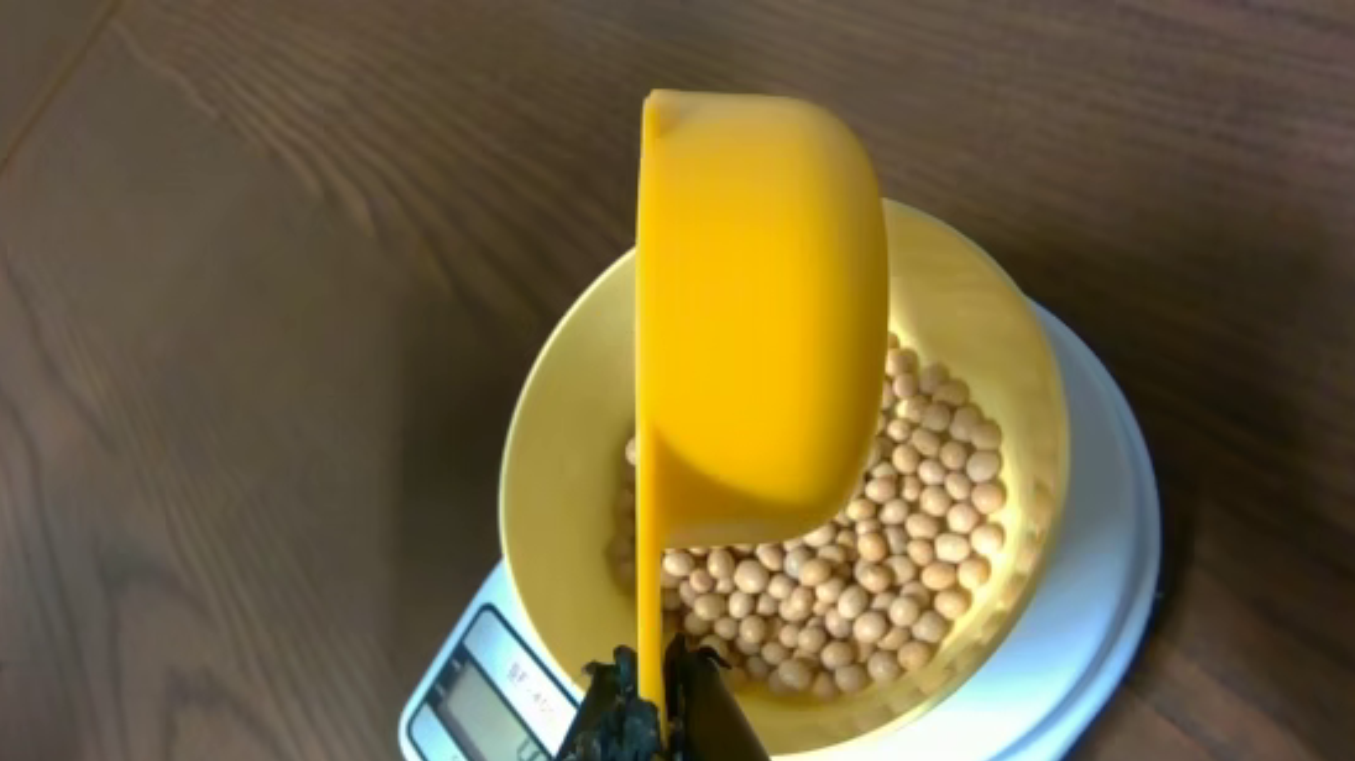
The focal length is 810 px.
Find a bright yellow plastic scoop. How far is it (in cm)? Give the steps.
Position in the image: (757, 231)
Edge pixels: (636, 401), (879, 401)
Apparent span = 879 - 636 = 243 px
Real span: about 3.1 cm
Depth = focal length * real span / apparent span = 810 * 3.1 / 243 = 10.3 cm
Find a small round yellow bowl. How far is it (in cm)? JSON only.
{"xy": [963, 319], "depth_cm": 15.8}
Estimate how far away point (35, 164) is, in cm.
65.4
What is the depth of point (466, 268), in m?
0.350
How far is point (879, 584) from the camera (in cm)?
17.3
